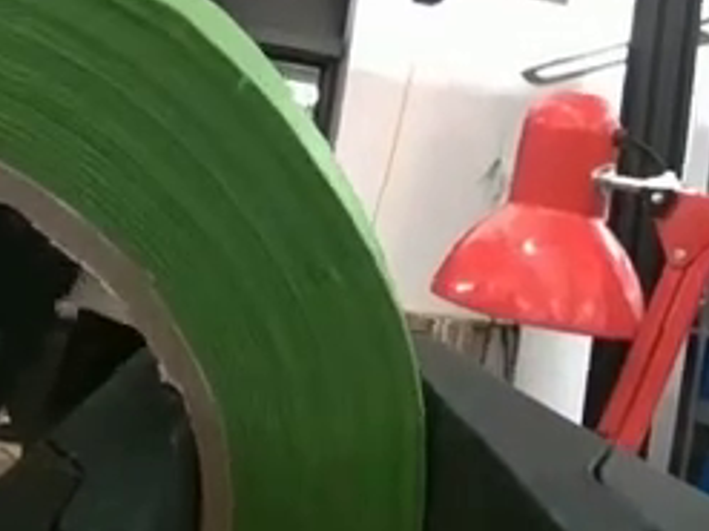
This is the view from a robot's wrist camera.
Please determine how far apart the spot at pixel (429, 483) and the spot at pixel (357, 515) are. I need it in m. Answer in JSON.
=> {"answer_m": 0.009}
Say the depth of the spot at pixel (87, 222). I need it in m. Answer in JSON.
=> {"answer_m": 0.076}
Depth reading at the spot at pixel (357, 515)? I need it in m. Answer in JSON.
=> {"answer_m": 0.087}
